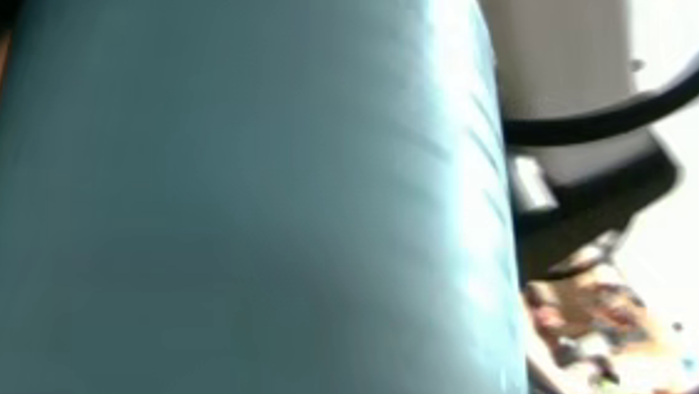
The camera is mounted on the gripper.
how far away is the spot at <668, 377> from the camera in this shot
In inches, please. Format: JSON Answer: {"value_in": 161.0}
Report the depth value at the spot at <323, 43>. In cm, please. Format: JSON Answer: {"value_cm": 8.7}
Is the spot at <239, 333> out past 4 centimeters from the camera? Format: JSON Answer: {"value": true}
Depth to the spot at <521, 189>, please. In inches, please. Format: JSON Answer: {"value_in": 16.0}
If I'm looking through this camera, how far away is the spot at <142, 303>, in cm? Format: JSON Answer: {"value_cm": 6.9}
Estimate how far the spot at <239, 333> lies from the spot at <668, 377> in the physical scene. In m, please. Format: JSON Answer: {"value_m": 4.365}
